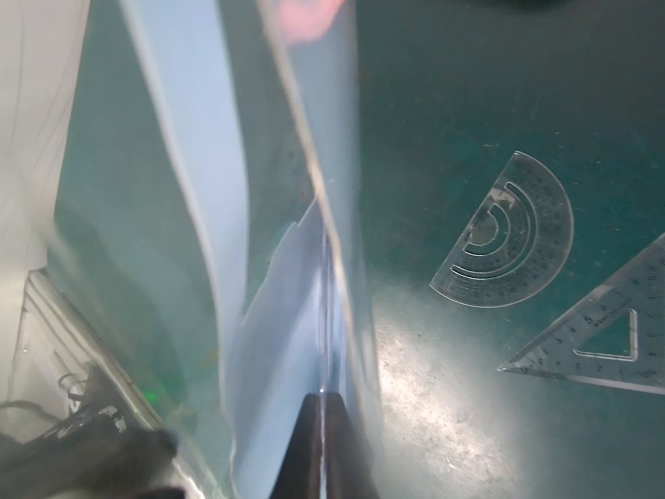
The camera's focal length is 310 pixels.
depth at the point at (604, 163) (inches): 7
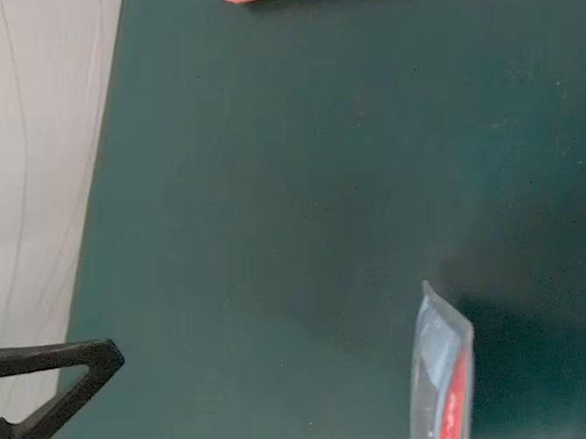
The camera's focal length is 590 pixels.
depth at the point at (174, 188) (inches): 22
